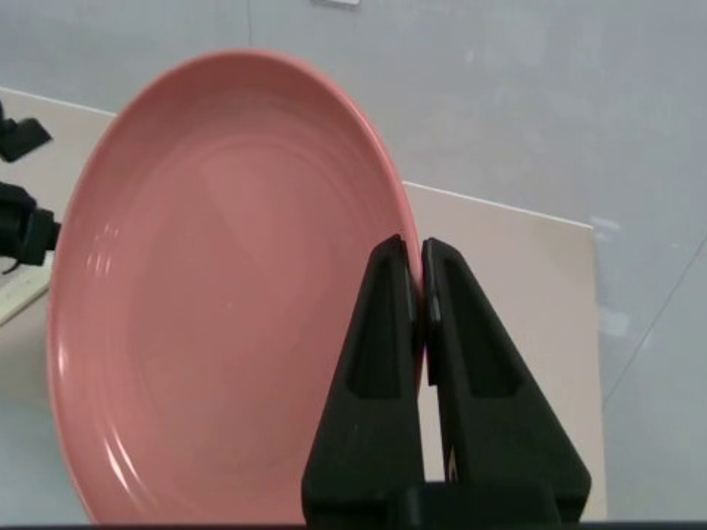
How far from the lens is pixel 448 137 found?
80.6 centimetres

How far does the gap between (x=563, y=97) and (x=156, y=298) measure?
27.24 inches

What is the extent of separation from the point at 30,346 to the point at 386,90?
61.3 centimetres

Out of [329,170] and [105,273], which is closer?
[329,170]

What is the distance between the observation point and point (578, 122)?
709 mm

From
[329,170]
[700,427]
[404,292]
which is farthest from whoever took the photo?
[700,427]

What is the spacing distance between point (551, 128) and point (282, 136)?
682 mm

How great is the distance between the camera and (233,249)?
173mm

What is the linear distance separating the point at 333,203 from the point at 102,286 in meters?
0.10

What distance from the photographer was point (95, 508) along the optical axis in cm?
17.2

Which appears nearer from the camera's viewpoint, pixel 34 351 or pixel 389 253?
pixel 389 253

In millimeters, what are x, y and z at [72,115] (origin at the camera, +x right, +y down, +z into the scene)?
(-563, -300, 993)

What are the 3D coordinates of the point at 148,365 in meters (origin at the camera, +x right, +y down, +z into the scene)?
(-0.078, 0.039, 0.187)

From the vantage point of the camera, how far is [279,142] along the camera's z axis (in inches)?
6.28

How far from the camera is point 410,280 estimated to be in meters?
0.11

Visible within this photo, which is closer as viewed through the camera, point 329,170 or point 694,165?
point 329,170

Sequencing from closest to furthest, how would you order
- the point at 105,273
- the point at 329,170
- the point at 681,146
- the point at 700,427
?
the point at 329,170, the point at 105,273, the point at 681,146, the point at 700,427

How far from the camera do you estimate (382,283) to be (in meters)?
0.11

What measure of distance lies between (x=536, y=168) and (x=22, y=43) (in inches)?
42.97

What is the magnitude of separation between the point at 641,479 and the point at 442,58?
1073 millimetres

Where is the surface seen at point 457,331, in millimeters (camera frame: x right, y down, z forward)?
(20, 13, 94)

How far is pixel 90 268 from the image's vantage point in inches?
7.55

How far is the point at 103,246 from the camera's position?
0.19 m
